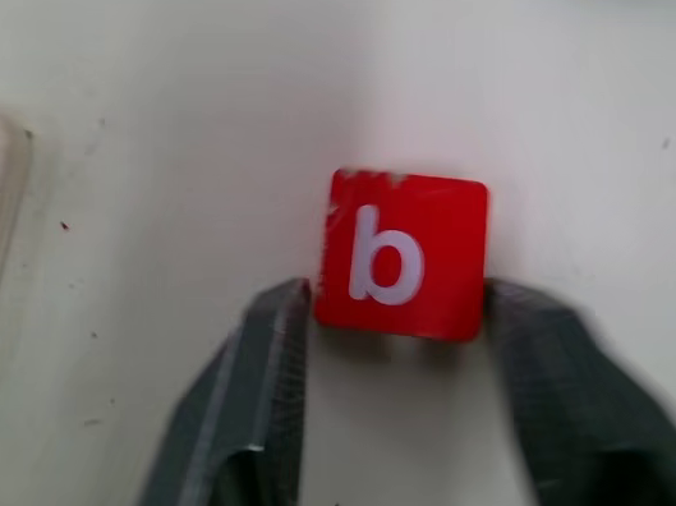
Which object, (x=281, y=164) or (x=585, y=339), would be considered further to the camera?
(x=281, y=164)

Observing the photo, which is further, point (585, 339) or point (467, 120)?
point (467, 120)

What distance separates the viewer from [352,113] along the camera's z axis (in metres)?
0.11

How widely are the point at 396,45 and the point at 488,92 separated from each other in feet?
0.08

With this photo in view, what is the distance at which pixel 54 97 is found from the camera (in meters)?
0.11

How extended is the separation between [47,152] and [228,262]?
4.7 centimetres

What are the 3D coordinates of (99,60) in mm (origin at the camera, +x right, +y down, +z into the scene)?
(-53, -43, 112)

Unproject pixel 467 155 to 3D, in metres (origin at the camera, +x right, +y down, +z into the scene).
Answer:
(0.027, -0.021, 0.106)

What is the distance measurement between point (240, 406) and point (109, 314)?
0.174 ft

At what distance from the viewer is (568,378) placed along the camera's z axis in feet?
0.23

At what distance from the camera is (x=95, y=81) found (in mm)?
112

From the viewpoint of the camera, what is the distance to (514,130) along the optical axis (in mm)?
107

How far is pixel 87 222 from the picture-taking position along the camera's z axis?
0.11m

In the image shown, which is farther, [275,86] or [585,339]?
[275,86]

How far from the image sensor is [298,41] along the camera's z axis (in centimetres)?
11.3

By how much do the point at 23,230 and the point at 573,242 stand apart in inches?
4.55

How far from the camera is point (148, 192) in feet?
0.36

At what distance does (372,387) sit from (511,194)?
0.161ft

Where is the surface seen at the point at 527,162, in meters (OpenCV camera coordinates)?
(0.040, -0.019, 0.106)

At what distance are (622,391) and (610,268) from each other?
0.04 metres

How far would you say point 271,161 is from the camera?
0.11 metres
